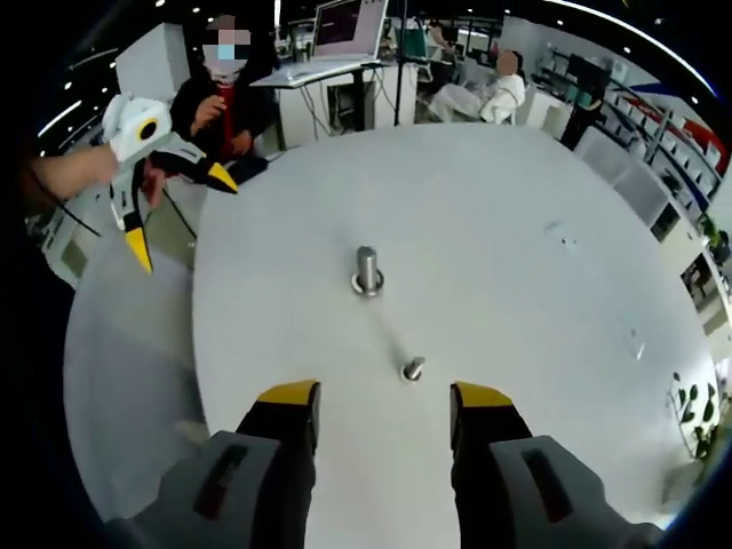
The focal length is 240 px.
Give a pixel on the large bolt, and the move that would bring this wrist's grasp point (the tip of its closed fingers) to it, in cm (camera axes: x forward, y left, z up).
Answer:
(367, 271), offset (11.3, 1.1, 7.1)

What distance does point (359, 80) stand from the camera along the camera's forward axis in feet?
2.10

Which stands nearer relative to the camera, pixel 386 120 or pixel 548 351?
pixel 548 351

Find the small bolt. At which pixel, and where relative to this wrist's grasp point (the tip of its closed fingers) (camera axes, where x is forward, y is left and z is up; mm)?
(413, 368), offset (74, -30, -15)

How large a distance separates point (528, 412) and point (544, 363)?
0.207 feet

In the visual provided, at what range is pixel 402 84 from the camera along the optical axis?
56.05 inches

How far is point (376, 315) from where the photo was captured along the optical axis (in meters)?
0.26

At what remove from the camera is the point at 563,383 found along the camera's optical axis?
0.674 ft

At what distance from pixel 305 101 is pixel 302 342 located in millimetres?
1790

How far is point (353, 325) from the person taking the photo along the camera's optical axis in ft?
0.84

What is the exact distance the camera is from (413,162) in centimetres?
43.6

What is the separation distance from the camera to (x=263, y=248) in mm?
318

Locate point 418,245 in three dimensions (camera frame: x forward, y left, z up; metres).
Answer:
(0.316, -0.057, 0.047)

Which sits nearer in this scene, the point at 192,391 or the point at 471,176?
the point at 192,391

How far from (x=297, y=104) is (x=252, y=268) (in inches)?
65.59

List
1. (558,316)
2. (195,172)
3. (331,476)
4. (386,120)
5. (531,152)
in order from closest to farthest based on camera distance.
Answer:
(331,476) < (195,172) < (558,316) < (531,152) < (386,120)

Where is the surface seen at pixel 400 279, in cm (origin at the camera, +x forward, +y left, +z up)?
(28.7, -3.1, 0.1)

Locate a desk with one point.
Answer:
[333, 69]

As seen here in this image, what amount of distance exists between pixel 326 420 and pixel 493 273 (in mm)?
262

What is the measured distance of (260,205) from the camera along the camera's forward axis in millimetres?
374
